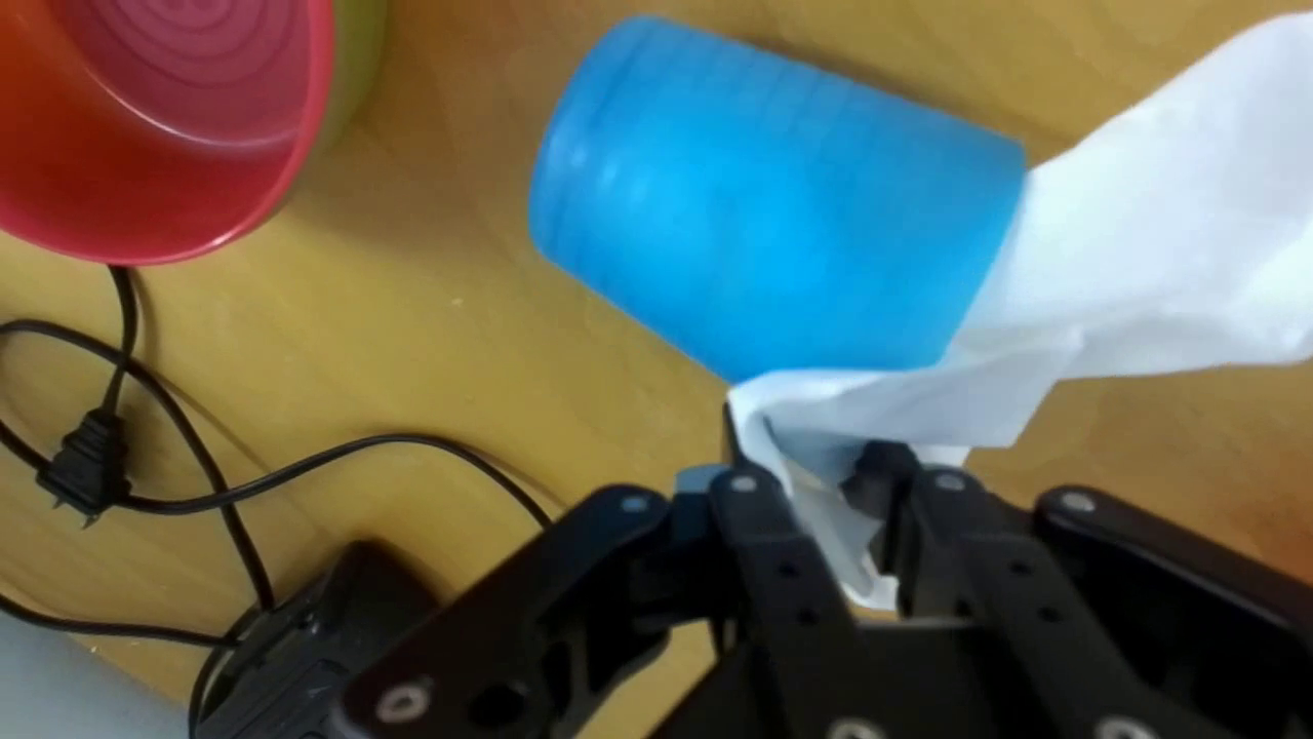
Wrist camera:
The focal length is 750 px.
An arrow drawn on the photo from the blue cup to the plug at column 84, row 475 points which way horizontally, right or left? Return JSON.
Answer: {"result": "left"}
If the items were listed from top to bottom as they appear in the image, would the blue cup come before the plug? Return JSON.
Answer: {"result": "yes"}
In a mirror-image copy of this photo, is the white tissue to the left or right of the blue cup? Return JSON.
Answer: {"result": "left"}
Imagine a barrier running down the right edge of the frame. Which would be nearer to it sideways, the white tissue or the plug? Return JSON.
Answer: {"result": "the white tissue"}
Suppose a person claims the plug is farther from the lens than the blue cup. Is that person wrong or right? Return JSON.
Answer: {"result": "right"}
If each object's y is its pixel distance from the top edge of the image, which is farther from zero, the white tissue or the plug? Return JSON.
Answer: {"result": "the plug"}
